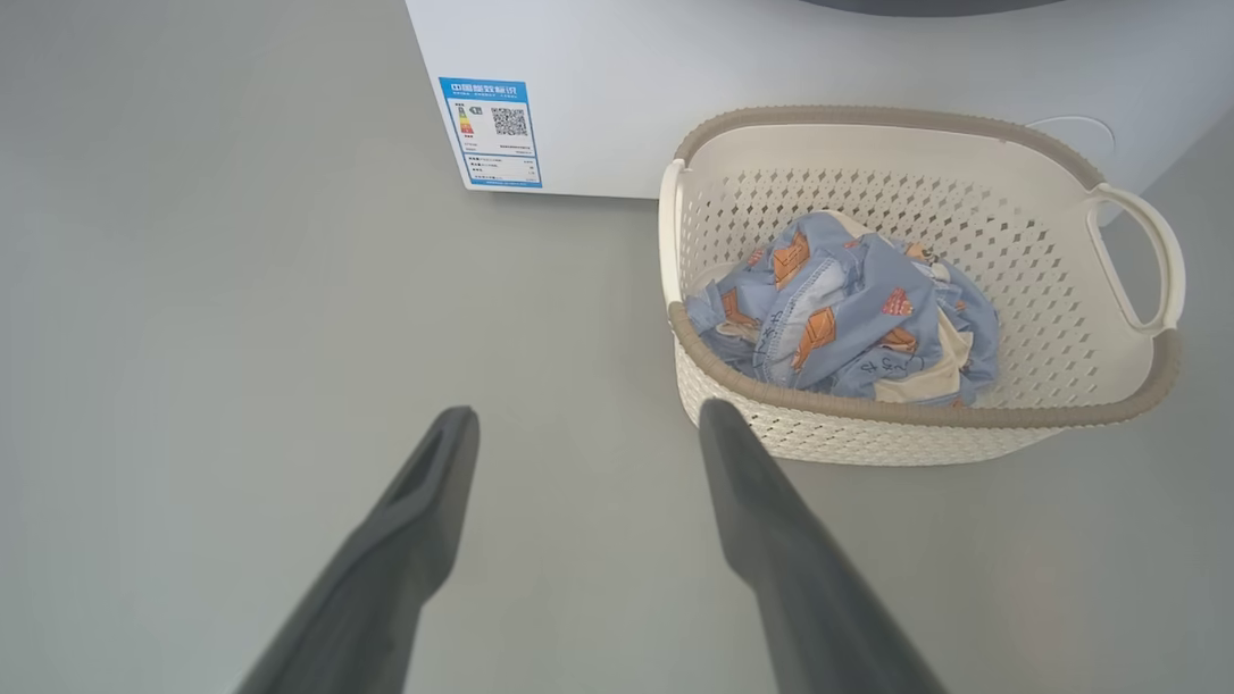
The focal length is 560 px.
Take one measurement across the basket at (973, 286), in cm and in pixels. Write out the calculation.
Real span ≈ 28.5 cm
Edges: (663, 286), (1184, 286)
Span in pixels = 1184 − 663 = 521 px
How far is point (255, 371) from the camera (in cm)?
44.9
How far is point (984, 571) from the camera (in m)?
0.362
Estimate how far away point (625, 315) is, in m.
0.467
